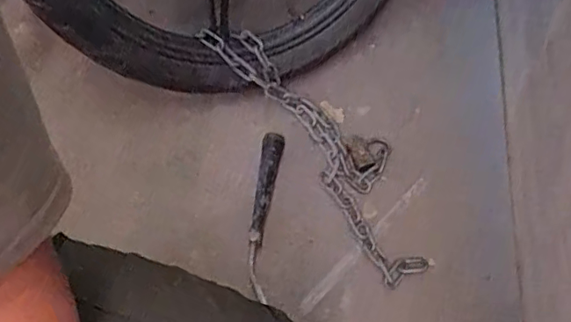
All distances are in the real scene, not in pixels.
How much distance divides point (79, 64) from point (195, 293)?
1.320 feet

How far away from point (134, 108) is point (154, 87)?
0.040m

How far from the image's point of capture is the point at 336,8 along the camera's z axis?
32.72 inches

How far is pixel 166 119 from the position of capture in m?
0.759

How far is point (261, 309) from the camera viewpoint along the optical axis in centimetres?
43.6

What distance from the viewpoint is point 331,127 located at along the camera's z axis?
0.742m

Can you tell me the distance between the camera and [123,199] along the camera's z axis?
2.475 feet

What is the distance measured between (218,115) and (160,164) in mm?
99

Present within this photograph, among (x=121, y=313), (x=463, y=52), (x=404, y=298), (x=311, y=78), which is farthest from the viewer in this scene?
(x=311, y=78)

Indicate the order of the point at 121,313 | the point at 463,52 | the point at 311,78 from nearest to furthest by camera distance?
1. the point at 121,313
2. the point at 463,52
3. the point at 311,78

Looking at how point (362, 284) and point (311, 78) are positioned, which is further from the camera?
point (311, 78)

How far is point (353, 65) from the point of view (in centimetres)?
76.9

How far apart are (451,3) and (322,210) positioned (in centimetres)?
28.2

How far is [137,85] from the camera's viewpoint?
728mm

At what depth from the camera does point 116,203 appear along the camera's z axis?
757mm

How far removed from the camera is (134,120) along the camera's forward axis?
743 millimetres

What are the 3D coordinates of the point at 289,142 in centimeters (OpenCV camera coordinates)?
(0.5, -2.4, 74.2)

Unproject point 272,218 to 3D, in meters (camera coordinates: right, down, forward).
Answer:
(-0.016, 0.071, 0.710)

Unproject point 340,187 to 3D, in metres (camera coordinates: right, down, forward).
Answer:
(0.069, 0.034, 0.728)

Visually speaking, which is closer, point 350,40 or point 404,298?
point 404,298

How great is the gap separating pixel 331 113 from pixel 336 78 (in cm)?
6.1

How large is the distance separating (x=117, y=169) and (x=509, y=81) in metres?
0.532

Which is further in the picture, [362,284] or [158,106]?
[158,106]
